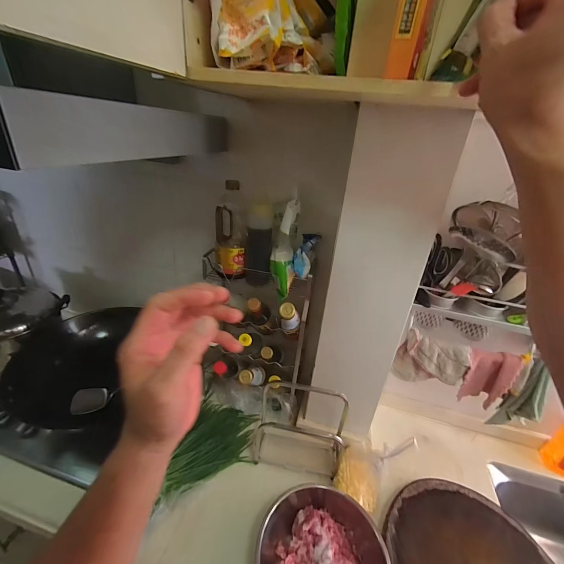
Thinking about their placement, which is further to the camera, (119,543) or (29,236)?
(29,236)

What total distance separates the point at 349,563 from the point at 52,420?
0.821m

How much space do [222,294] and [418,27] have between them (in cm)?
38.0

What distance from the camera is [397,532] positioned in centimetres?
64.6

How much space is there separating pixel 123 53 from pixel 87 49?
44 millimetres

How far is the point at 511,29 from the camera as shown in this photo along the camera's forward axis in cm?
21.2

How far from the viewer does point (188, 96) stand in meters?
0.849

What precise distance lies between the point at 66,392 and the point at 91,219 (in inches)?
24.80

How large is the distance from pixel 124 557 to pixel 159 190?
1226mm

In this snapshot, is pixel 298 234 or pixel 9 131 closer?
pixel 9 131

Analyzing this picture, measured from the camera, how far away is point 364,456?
0.806 m

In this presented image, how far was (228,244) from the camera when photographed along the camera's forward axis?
0.781 m

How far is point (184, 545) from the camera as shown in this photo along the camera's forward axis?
0.652 metres

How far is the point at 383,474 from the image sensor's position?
779 mm

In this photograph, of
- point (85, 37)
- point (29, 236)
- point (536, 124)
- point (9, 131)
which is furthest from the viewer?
point (29, 236)

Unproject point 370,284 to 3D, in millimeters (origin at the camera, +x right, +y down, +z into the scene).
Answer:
(195, 6, 636)

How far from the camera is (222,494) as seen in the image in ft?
2.414

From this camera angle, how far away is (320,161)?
70.9 cm

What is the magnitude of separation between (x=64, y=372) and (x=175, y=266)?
61.4 centimetres

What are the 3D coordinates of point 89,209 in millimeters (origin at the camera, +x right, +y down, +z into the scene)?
(-723, -271, 1091)

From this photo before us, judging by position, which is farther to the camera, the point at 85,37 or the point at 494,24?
the point at 85,37

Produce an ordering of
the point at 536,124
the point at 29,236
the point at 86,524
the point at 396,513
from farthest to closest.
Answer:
the point at 29,236 > the point at 396,513 > the point at 86,524 > the point at 536,124

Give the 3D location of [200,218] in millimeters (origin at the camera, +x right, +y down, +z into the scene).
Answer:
(-375, -293, 1329)
